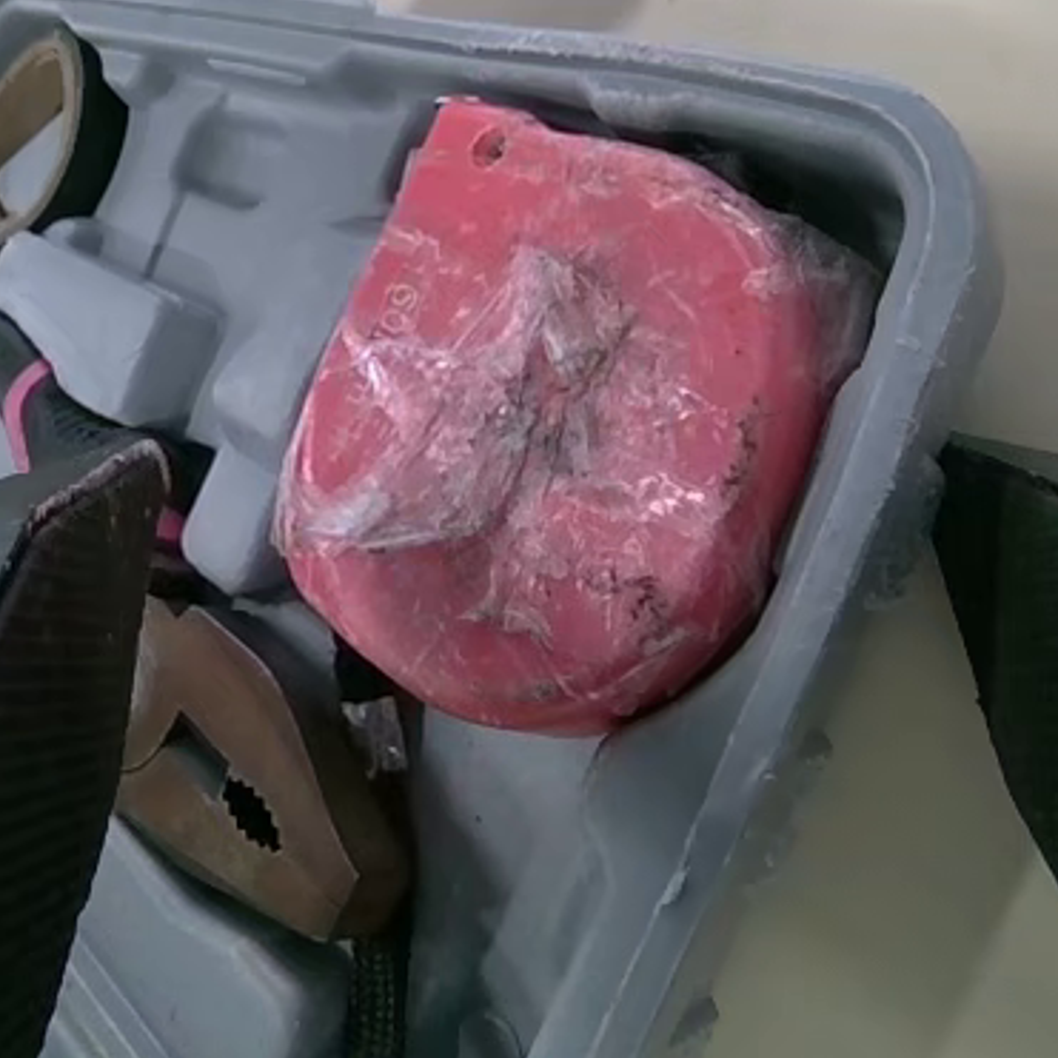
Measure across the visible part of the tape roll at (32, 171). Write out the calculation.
True size ≈ 3.7 cm
Edges: (0, 243), (91, 46)
Apparent size = √((91 - 0)² + (243 - 46)²) = 217 px
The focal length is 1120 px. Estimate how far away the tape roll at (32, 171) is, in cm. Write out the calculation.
Distance from the camera = focal length × true size / apparent size = 1120 × 3.7 / 217 = 19.1 cm
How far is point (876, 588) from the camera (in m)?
0.09
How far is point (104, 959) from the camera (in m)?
0.14
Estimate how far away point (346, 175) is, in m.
0.15
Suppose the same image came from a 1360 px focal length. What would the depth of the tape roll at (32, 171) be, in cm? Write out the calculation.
Distance from the camera = focal length × true size / apparent size = 1360 × 3.7 / 217 = 23.2 cm
